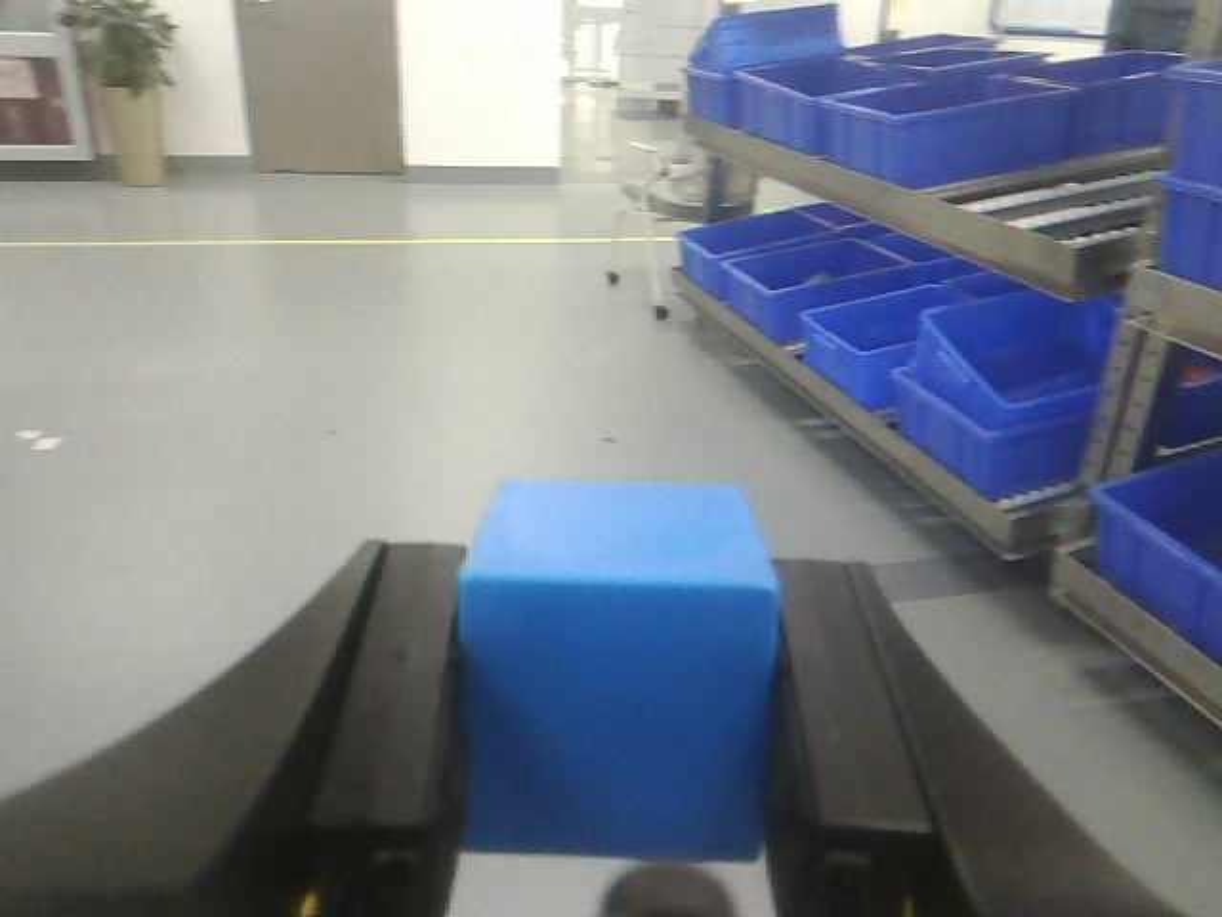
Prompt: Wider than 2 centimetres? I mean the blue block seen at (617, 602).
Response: Yes

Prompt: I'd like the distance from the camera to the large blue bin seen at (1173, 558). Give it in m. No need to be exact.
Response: Around 1.46 metres

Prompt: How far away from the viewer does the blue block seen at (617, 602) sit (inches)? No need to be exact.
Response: Around 4 inches

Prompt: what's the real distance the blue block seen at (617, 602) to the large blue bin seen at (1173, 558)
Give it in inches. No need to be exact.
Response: Around 65 inches

